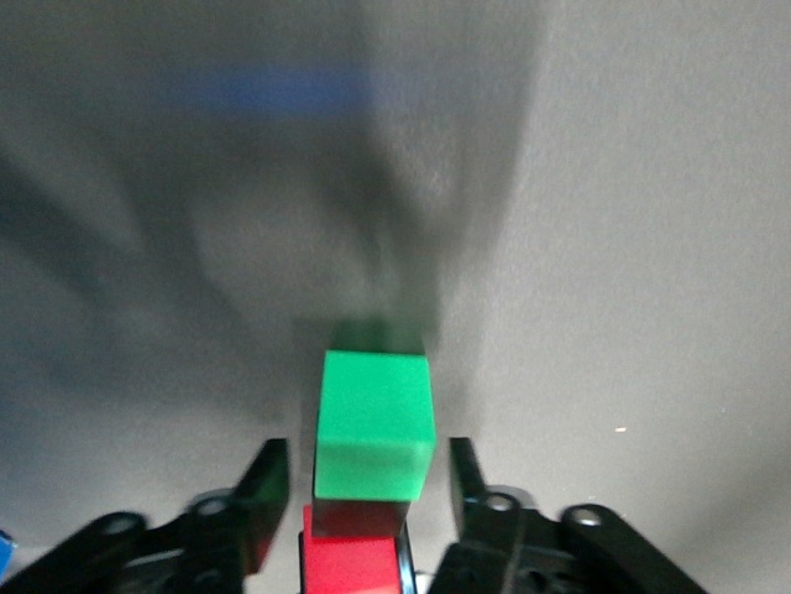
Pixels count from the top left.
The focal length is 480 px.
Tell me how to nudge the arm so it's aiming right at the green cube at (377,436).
right: 0.5 cm, then up: 2.9 cm

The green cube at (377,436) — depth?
12.9 cm

